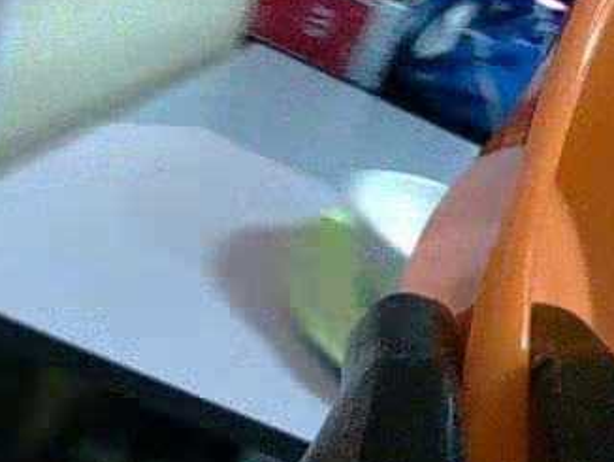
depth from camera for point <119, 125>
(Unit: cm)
56.9
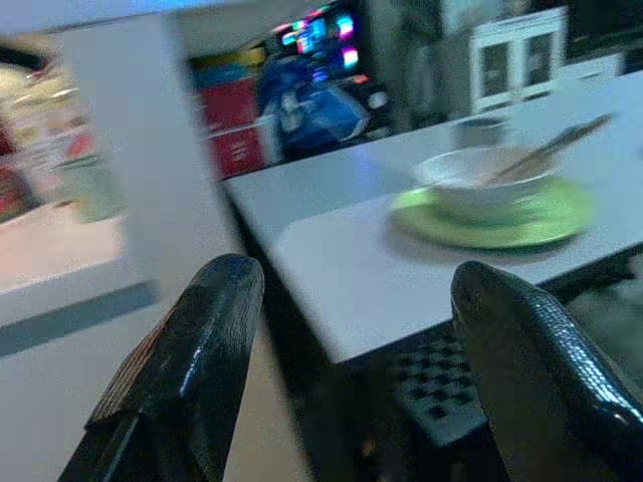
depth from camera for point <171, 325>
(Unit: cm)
7.0
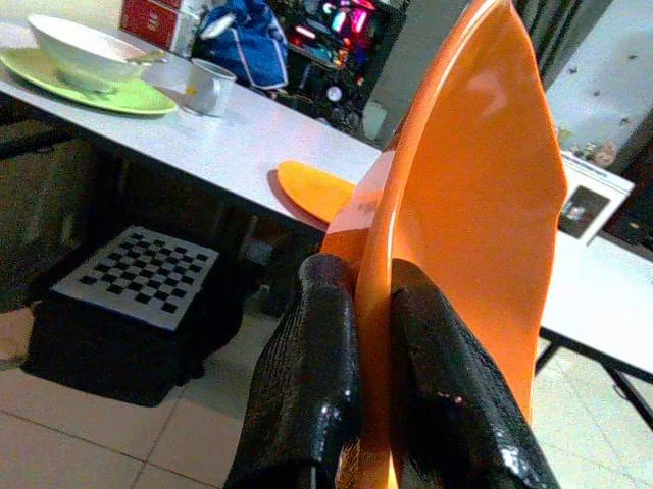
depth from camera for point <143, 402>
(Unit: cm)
92.7
